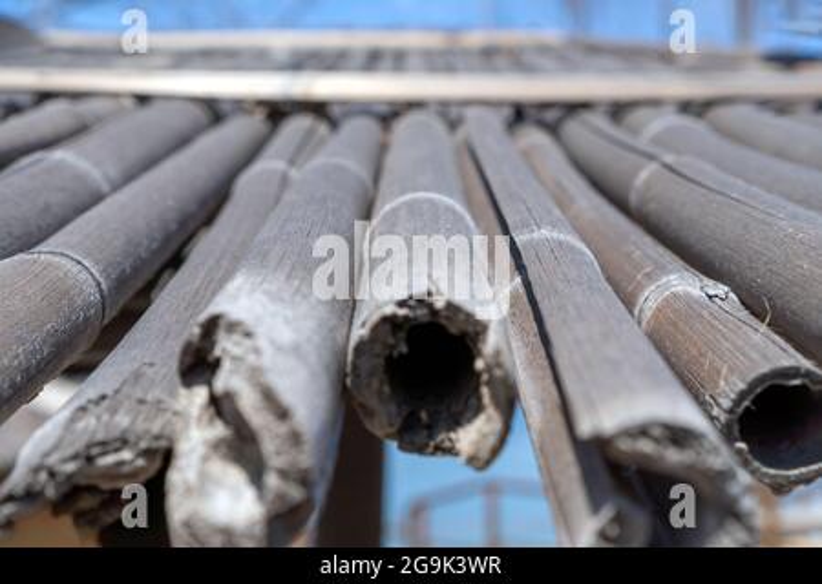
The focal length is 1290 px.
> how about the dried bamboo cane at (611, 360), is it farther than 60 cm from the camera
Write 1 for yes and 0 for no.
0
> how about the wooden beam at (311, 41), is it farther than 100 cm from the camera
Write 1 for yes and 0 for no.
1
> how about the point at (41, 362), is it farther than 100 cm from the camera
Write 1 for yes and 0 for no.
0
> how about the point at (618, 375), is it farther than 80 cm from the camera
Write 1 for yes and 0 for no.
0
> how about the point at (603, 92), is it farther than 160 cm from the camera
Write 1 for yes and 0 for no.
0
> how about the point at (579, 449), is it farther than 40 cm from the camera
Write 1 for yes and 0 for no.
1
